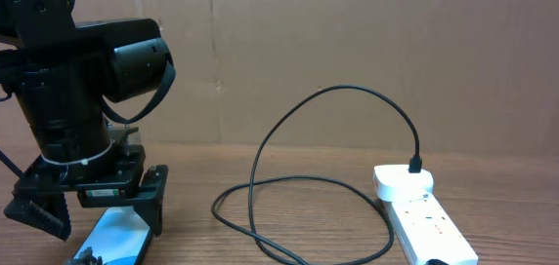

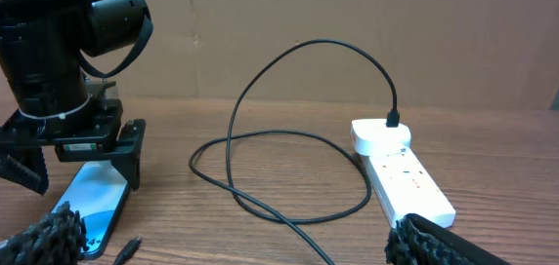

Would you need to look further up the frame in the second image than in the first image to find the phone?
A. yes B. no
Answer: A.
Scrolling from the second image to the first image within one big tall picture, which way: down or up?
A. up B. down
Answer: A.
